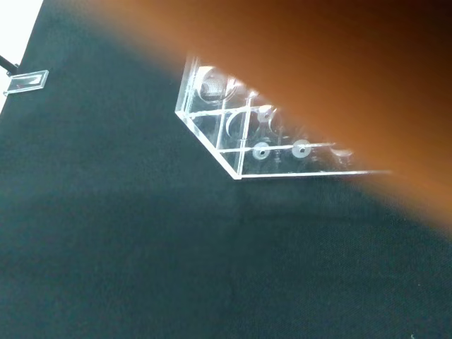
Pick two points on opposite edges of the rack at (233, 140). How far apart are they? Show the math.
Physical size ≈ 4.7 cm
Opposite edges: (242, 178), (282, 115)
Size in the image = sqrt((282 - 242)^2 + (178 - 115)^2) = 75 px
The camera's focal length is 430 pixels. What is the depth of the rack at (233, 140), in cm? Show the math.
Distance = focal length * physical size / size in the image = 430 * 4.7 / 75 = 26.9 cm
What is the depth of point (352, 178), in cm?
23.5
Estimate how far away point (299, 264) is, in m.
0.225
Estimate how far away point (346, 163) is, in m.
0.240
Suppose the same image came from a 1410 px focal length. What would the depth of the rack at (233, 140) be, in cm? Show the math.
Distance = focal length * physical size / size in the image = 1410 * 4.7 / 75 = 88.4 cm
